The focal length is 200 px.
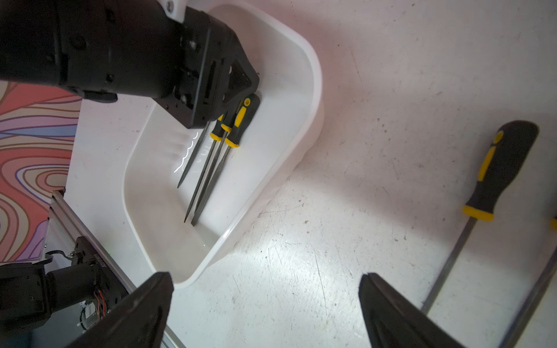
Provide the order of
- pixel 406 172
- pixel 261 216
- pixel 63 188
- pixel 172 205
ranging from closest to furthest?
pixel 406 172, pixel 261 216, pixel 172 205, pixel 63 188

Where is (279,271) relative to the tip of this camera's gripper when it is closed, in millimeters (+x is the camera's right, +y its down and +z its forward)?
(11, 47, 113)

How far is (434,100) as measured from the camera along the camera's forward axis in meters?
0.154

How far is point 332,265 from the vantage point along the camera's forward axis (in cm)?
18.3

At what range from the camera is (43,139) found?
481 mm

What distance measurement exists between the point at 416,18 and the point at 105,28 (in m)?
0.225

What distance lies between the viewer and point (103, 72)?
11.2cm

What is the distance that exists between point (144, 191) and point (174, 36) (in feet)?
0.632

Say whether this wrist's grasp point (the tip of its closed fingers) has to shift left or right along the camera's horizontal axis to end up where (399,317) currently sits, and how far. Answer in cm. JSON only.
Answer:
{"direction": "right", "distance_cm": 4.5}

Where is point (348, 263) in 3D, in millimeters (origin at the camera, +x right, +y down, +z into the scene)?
(72, 76, 176)

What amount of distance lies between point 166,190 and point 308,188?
0.204m

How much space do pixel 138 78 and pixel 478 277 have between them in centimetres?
26.5

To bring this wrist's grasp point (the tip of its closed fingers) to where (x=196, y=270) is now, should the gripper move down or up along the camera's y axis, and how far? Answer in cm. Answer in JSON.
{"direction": "down", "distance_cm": 3.0}

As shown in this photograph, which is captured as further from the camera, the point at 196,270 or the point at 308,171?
the point at 308,171

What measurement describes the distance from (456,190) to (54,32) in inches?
10.15

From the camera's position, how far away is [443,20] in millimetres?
154

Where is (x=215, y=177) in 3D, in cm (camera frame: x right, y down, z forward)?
(-6.9, 0.5, 25.3)

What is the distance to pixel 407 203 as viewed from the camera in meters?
0.158

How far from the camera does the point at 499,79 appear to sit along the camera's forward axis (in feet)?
0.451

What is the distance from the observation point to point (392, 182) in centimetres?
16.4

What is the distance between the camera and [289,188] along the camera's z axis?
0.683 feet

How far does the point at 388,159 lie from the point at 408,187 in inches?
1.03

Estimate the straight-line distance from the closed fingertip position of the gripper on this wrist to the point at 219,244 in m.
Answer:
0.080

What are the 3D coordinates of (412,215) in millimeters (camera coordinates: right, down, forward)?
(115, 31, 156)

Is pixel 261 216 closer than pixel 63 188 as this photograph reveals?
Yes

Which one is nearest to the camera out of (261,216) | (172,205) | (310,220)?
(310,220)
